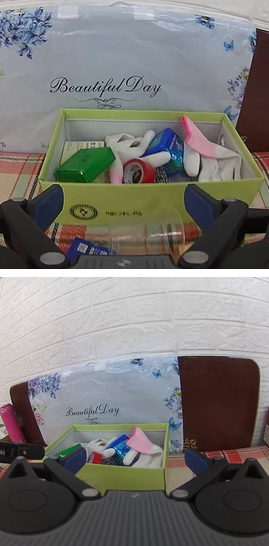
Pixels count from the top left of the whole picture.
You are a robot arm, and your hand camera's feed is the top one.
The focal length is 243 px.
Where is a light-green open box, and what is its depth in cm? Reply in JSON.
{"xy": [150, 195], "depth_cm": 26.9}
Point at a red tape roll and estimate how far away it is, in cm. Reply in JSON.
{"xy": [139, 170], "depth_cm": 33.8}
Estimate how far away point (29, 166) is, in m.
0.398
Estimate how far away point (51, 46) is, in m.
0.329
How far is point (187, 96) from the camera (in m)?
0.385
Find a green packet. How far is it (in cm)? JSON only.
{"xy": [85, 166], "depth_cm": 29.2}
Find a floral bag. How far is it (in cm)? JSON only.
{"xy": [107, 64], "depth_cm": 35.1}
